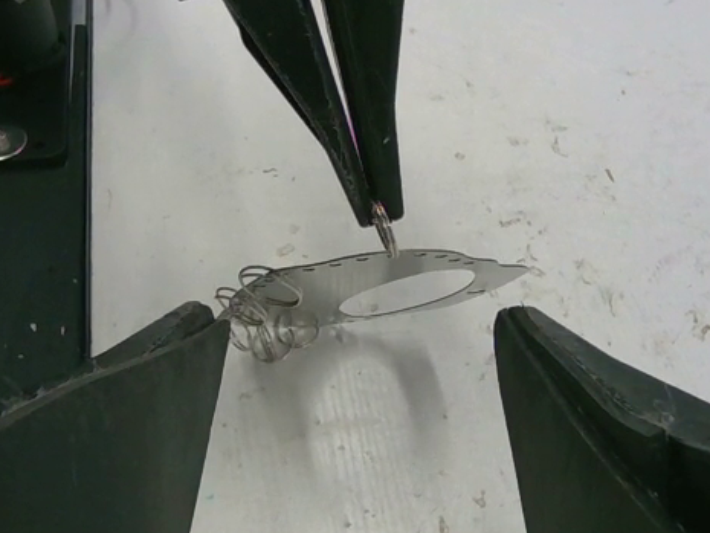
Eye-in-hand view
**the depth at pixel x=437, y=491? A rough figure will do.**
13 in

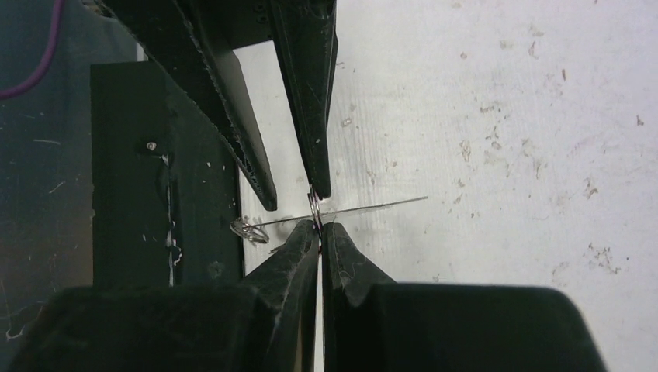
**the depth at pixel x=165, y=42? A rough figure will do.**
4 in

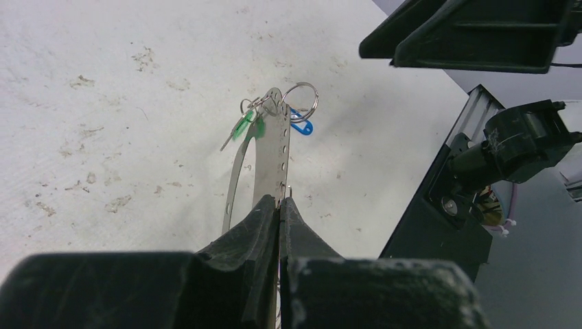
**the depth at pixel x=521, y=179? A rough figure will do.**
15 in

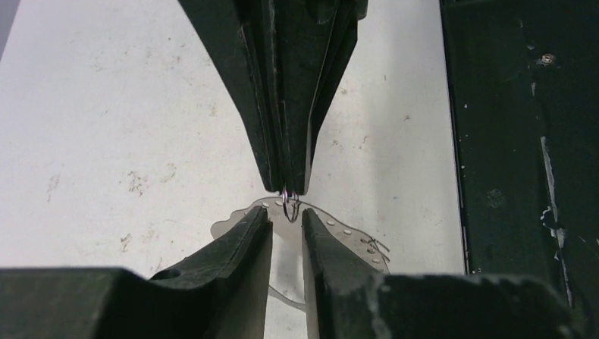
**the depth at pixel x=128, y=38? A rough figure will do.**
19 in

